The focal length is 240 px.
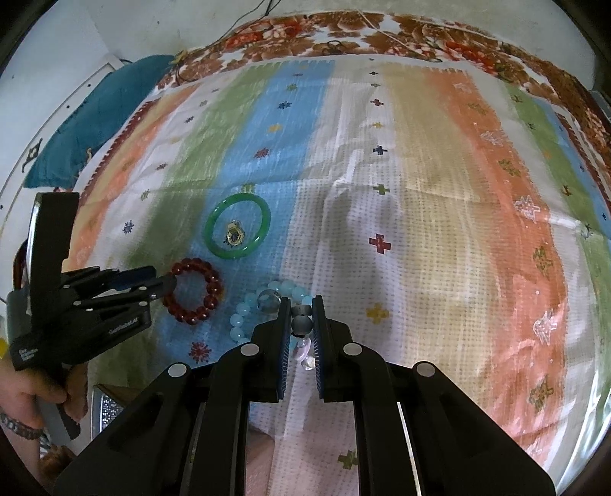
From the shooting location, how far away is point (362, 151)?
0.786 ft

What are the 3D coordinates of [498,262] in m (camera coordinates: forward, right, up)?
(0.160, 0.177, -0.012)

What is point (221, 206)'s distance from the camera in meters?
0.248

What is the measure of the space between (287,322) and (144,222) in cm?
27.8

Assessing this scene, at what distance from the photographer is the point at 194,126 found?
345 millimetres

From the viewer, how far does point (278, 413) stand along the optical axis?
0.147 m

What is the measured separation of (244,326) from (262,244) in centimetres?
7.6

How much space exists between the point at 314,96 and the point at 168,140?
27.4cm

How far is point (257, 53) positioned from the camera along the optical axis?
472 mm

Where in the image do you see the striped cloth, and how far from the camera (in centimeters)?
(439, 214), 19.0 centimeters

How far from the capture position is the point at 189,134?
1.100ft

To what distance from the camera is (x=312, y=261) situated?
0.196 m

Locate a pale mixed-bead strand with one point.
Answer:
(302, 324)

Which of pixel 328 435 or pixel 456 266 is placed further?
pixel 456 266

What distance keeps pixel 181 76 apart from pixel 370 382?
34.62 inches

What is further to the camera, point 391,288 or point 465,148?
point 465,148

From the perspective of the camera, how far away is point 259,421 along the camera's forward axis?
14.6cm

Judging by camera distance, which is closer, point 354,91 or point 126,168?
point 354,91

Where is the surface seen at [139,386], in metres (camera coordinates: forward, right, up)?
(0.165, -0.169, -0.141)
